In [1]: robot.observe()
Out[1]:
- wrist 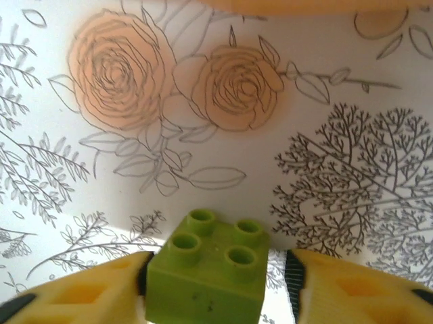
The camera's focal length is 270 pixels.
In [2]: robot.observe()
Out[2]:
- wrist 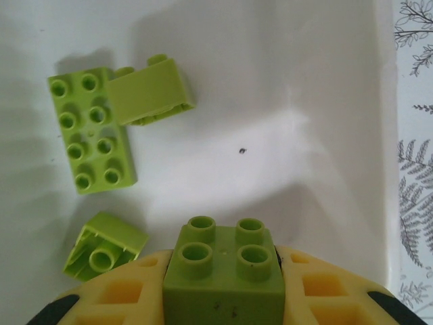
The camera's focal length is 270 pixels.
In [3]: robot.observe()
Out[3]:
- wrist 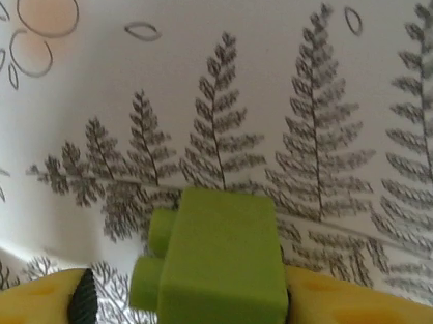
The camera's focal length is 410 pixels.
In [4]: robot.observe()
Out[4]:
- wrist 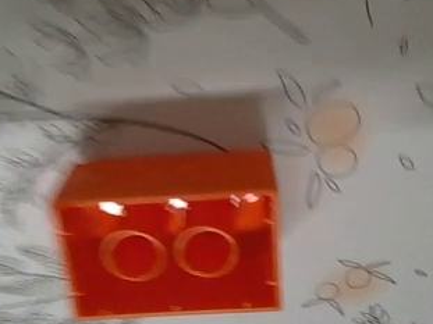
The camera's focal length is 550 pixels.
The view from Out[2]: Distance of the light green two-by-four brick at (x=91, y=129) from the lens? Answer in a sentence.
The depth at the light green two-by-four brick at (x=91, y=129) is 5.4 inches.
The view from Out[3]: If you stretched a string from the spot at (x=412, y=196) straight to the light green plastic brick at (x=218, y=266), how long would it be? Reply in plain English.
Straight-line distance, the spot at (x=412, y=196) to the light green plastic brick at (x=218, y=266): 1.8 inches.
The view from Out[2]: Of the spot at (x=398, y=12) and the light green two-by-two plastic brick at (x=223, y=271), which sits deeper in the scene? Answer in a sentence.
Seen from the camera, of the spot at (x=398, y=12) and the light green two-by-two plastic brick at (x=223, y=271) the further one is the spot at (x=398, y=12).
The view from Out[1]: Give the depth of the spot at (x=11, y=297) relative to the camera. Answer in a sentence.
Seen from the camera, the spot at (x=11, y=297) lies at a depth of 5.4 inches.
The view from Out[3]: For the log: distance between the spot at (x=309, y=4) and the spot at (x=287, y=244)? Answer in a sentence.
The direct distance between the spot at (x=309, y=4) and the spot at (x=287, y=244) works out to 2.0 inches.
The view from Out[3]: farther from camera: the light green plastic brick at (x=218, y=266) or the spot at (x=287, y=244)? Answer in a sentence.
Between the spot at (x=287, y=244) and the light green plastic brick at (x=218, y=266), the one that lies farther from the camera is the spot at (x=287, y=244).
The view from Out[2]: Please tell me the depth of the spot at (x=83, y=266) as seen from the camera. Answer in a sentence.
Along the camera's viewing axis, the spot at (x=83, y=266) is 5.5 inches out.
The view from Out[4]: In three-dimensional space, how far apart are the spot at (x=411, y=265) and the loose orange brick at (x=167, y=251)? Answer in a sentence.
Measured point to point, the spot at (x=411, y=265) and the loose orange brick at (x=167, y=251) are 2.6 inches apart.
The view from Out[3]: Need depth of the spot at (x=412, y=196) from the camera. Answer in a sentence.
Seen from the camera, the spot at (x=412, y=196) lies at a depth of 3.5 inches.
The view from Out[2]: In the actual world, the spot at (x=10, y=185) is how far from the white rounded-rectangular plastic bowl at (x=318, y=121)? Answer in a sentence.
The real-world distance between the spot at (x=10, y=185) and the white rounded-rectangular plastic bowl at (x=318, y=121) is approximately 6.1 inches.
